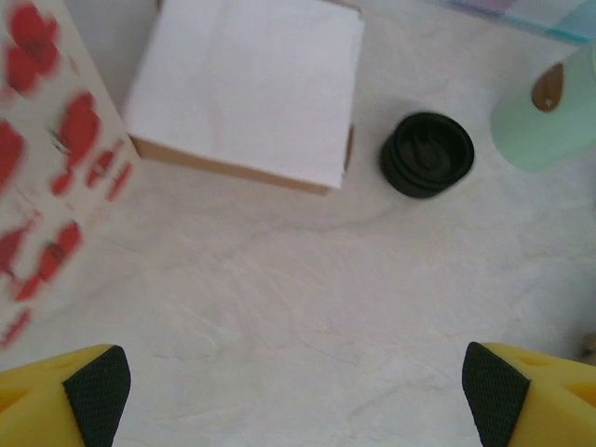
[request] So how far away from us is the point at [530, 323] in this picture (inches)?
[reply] 17 inches
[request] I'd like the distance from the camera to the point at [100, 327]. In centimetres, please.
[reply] 33 centimetres
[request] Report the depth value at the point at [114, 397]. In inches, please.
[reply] 3 inches
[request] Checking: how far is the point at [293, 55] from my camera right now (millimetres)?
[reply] 366 millimetres
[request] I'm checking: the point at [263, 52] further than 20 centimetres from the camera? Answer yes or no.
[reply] yes
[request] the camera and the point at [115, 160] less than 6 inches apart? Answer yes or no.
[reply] no
